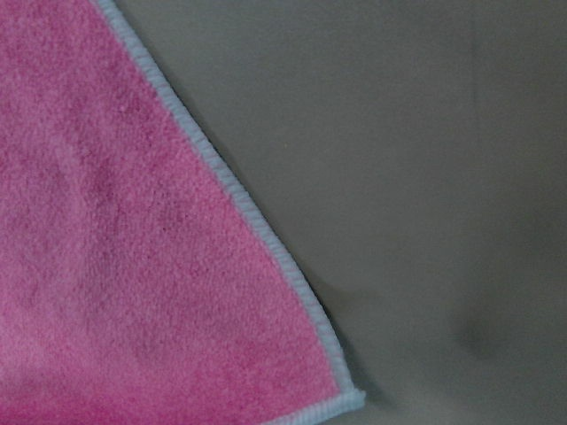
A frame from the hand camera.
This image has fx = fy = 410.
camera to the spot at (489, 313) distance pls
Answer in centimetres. 14.9 centimetres
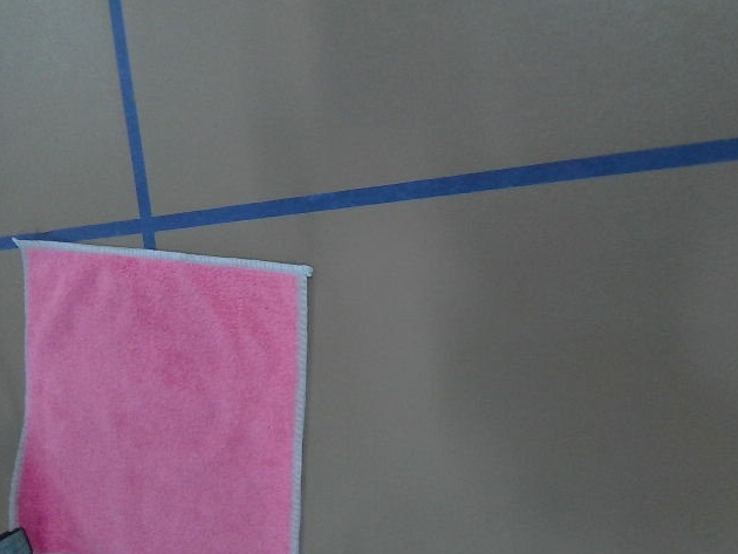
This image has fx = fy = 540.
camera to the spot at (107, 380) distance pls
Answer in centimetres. 38.5 centimetres
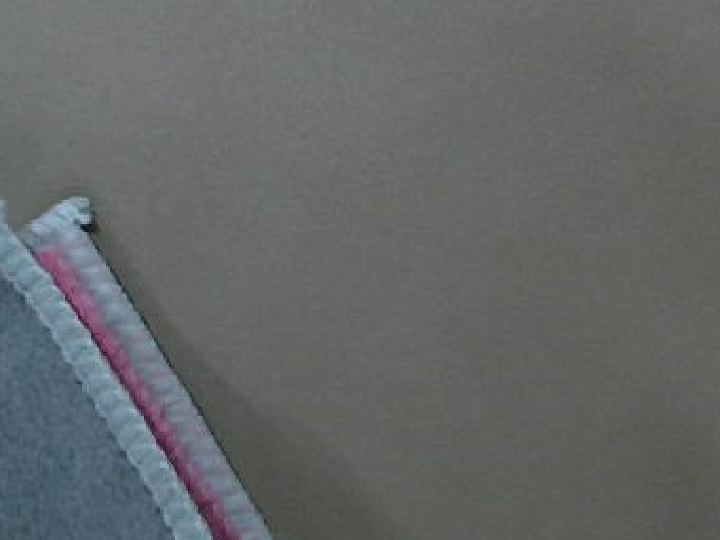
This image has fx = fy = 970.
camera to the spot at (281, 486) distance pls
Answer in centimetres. 18.2 centimetres
